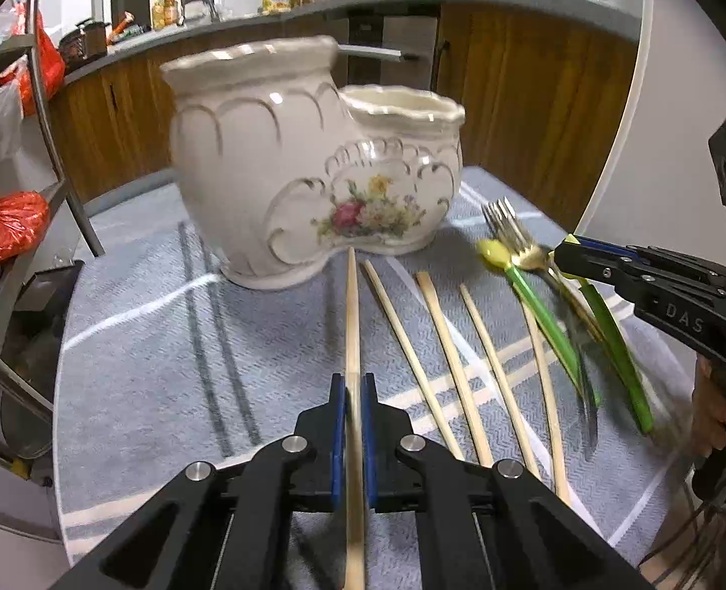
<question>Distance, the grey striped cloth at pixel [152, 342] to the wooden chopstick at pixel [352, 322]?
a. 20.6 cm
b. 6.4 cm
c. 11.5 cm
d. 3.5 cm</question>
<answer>c</answer>
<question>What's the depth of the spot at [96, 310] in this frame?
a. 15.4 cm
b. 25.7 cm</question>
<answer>a</answer>
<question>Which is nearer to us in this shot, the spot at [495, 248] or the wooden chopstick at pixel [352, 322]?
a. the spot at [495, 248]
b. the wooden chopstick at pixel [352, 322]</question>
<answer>b</answer>
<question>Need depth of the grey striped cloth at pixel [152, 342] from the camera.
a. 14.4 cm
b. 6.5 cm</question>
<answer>a</answer>
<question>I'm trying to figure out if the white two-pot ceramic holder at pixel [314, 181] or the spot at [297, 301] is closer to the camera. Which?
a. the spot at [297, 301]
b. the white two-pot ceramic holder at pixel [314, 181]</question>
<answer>b</answer>
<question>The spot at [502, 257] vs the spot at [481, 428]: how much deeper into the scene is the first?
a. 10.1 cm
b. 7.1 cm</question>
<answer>b</answer>
